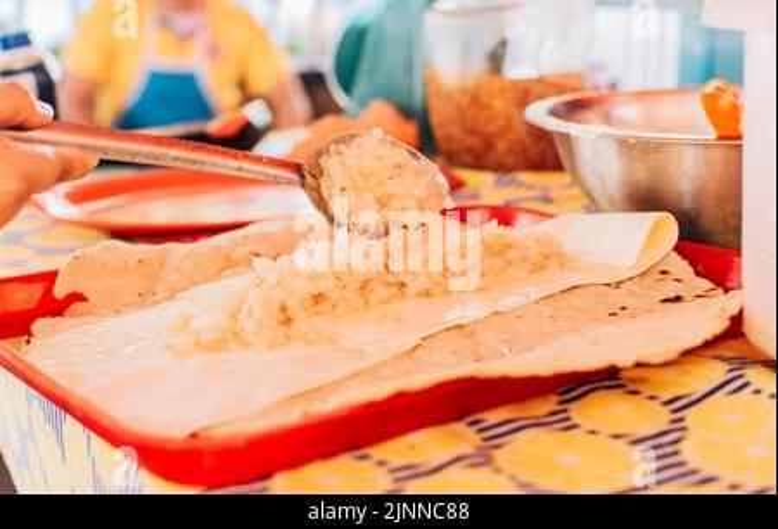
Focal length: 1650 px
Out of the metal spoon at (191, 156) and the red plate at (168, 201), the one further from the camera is the red plate.
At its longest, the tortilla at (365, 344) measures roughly three hundred seventy-six millimetres.
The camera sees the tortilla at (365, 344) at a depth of eight hundred eighty-seven millimetres.
